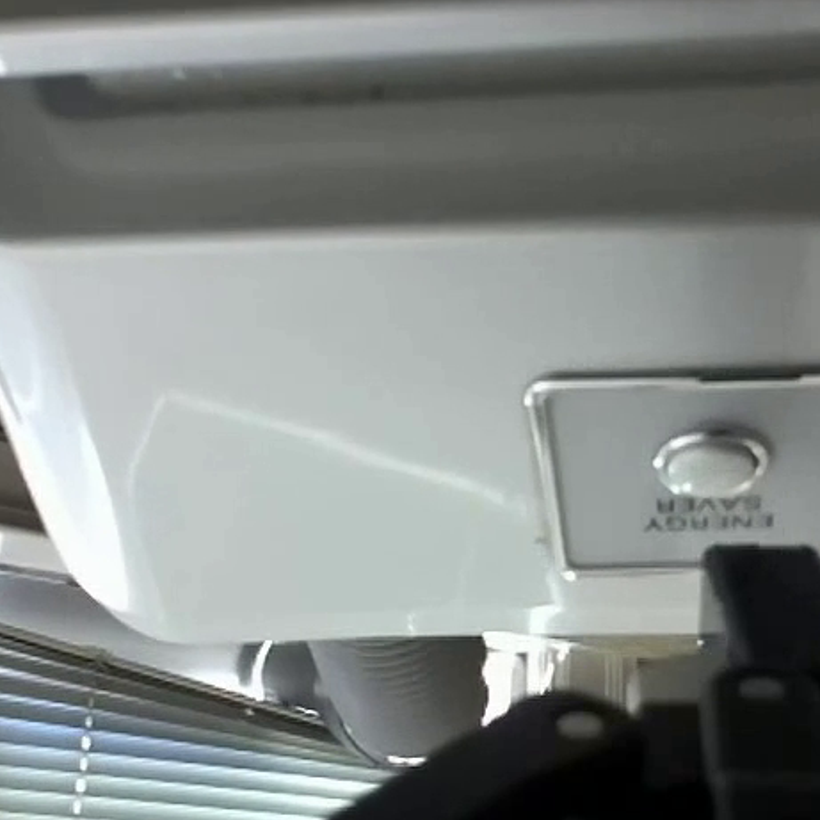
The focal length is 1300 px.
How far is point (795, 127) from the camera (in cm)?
14.9
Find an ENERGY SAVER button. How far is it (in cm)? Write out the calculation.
Position in the image: (712, 468)
Edges: (653, 464), (765, 464)
Apparent size = 765 - 653 = 112 px
Actual size ≈ 1.6 cm
Depth = focal length * actual size / apparent size = 1300 * 1.6 / 112 = 18.6 cm
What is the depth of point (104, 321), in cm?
16.6
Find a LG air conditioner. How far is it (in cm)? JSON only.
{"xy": [313, 411], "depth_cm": 17.8}
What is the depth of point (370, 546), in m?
0.205
